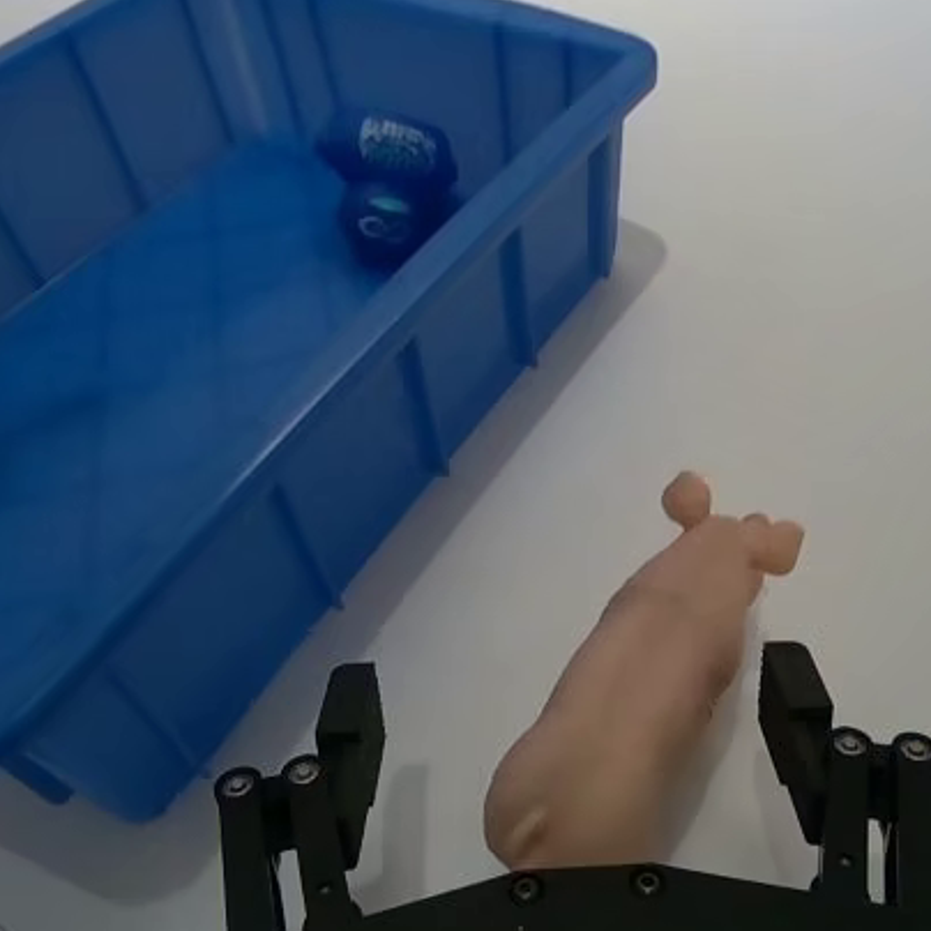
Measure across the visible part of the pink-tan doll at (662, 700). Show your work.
Actual span ~ 2.9 cm
Edges: (575, 657), (713, 726)
Apparent span = sqrt((713 - 575)**2 + (726 - 657)**2) = 154 px
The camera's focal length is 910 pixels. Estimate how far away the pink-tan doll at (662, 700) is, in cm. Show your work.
Distance = focal length * actual span / apparent span = 910 * 2.9 / 154 = 17.1 cm
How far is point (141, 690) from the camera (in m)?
0.168
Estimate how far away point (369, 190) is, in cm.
29.0
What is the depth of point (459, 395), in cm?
24.3
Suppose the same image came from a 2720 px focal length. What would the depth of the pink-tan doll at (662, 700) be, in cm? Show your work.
Distance = focal length * actual span / apparent span = 2720 * 2.9 / 154 = 51.2 cm
